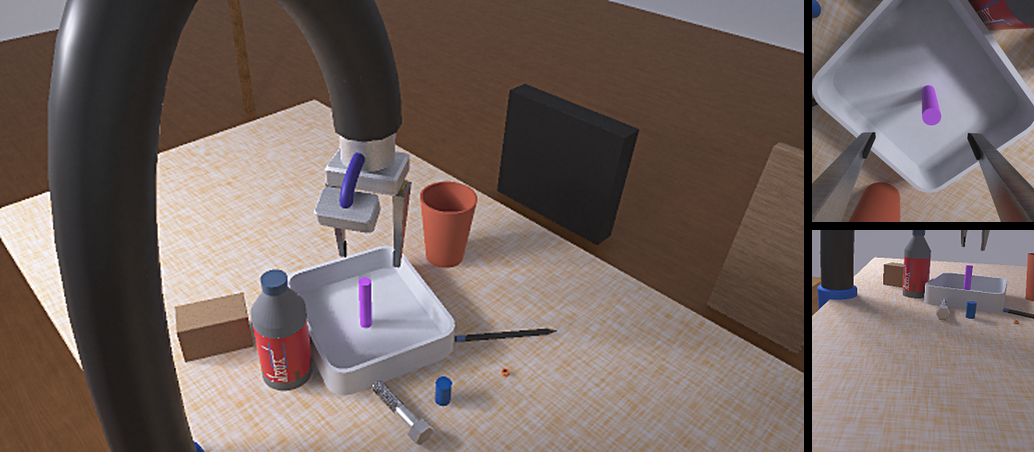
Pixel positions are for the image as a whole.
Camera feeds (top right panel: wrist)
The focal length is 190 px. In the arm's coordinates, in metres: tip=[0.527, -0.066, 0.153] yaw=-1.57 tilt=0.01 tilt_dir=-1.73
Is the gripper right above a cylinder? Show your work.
Cylinder: at (930, 106)
Spot straight below the gripper: (921, 88)
Error right in the picture ≈ 0.007 m
Error up in the picture ≈ 0.004 m
Picture right, in the arm's axes = (cos(yaw), sin(yaw)) = (cos(-1.57), sin(-1.57)) = (0.001, -1.000)
Picture up, in the arm's axes = (-sin(yaw), cos(yaw)) = (1.000, 0.001)
Move = error right × picture right + error up × picture up = 0.007 × (0.001, -1.000) + 0.004 × (1.000, 0.001) = (0.004, -0.007) m
New position = tip + move = (0.527, -0.066) + (0.004, -0.007) = (0.531, -0.073) m
Distance to move = √(0.004² + (-0.007)²) = 0.008 m
Lined up (within 0.02 m)? 0.008 < 0.02, so yes
